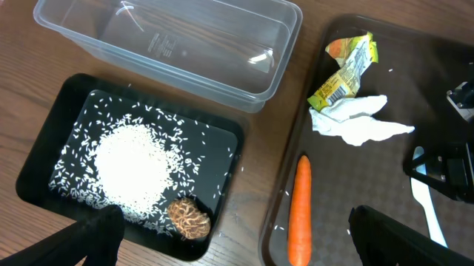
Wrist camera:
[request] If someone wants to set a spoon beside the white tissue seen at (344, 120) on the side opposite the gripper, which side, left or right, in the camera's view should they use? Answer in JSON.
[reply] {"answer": "right"}
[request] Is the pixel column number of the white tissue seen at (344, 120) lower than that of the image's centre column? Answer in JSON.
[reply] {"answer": "no"}
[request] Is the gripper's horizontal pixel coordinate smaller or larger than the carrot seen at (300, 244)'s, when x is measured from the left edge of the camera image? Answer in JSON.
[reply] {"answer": "smaller"}
